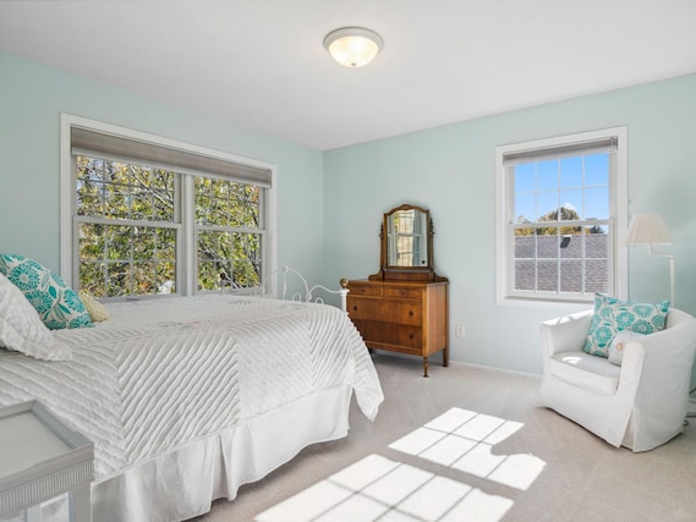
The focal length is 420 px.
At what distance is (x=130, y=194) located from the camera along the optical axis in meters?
3.43

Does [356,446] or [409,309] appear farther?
[409,309]

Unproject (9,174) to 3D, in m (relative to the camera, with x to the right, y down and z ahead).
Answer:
(-2.18, -0.56, 2.74)

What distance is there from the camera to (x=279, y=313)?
2.33 m

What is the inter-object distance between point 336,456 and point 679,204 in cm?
299

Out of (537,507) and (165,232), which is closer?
(537,507)

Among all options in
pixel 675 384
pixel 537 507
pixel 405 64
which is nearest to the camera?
pixel 537 507

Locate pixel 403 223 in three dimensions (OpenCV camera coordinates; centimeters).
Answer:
(59, -40, 444)

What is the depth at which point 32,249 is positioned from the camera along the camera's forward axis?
283cm

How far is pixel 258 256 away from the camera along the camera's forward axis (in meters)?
4.44

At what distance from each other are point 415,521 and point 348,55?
95.9 inches

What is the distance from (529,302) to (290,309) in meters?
2.32

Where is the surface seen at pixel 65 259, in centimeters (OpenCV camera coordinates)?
(-198, -1, 298)

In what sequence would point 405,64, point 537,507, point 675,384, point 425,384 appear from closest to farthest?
point 537,507 < point 675,384 < point 405,64 < point 425,384

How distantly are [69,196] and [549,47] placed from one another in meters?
3.37

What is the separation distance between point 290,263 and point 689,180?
142 inches

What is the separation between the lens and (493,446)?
2.34m

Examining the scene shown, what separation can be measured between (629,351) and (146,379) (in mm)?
2358

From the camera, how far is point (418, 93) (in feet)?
10.9

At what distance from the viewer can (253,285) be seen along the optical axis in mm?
4378

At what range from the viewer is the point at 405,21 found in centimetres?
231

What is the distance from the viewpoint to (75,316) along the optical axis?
6.18 feet

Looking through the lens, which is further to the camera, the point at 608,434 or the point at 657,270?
the point at 657,270
